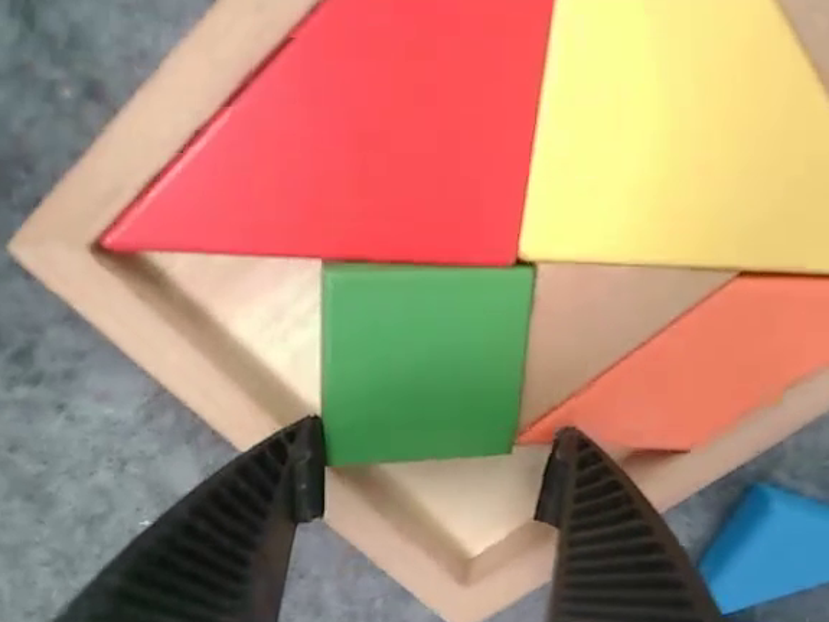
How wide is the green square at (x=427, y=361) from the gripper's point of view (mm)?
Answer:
about 37 mm
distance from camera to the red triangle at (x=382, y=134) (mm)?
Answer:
about 103 mm
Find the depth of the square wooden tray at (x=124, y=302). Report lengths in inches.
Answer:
about 4.6 in
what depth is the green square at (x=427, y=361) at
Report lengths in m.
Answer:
about 0.118 m
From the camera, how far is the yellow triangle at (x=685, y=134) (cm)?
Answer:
about 10.4 cm
